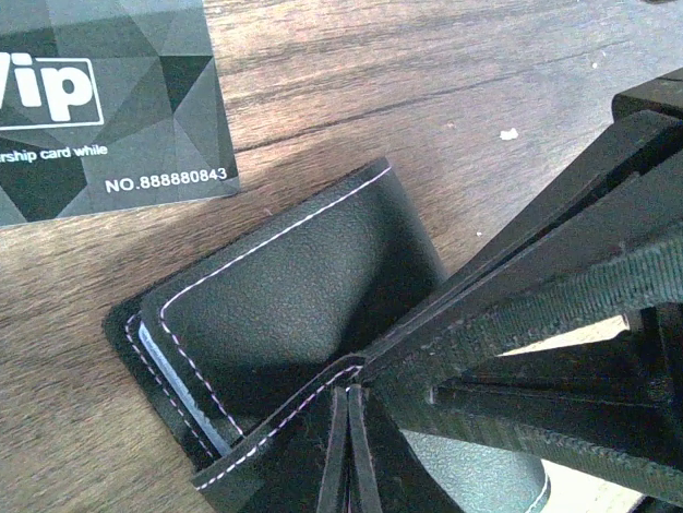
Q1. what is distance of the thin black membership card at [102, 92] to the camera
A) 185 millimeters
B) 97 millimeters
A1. B

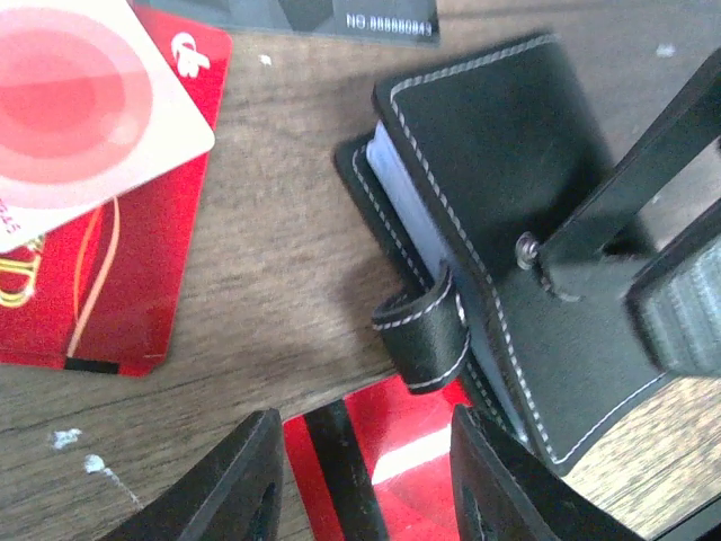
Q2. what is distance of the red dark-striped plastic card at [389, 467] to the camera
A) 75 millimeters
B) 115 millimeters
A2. B

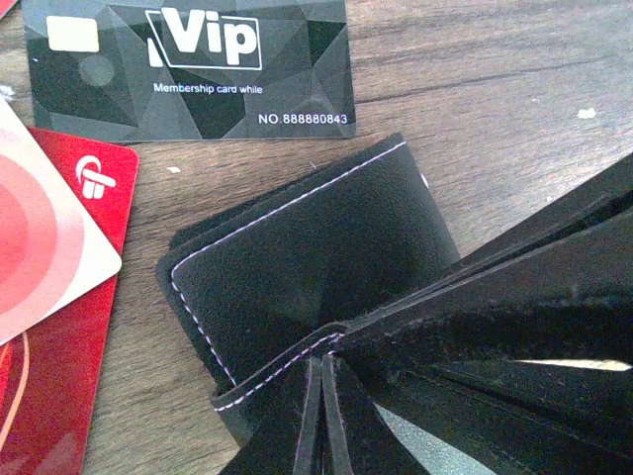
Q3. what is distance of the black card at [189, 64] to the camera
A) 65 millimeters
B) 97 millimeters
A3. B

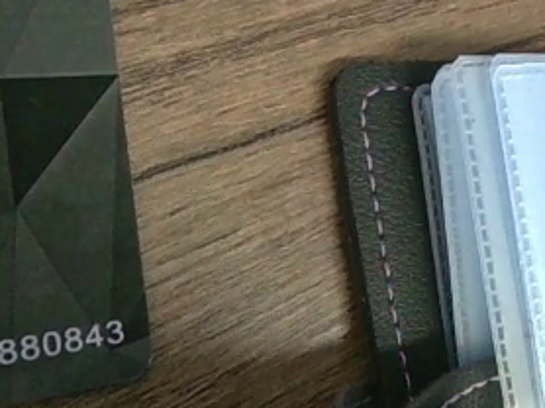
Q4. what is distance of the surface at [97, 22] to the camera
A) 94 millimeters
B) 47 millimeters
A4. A

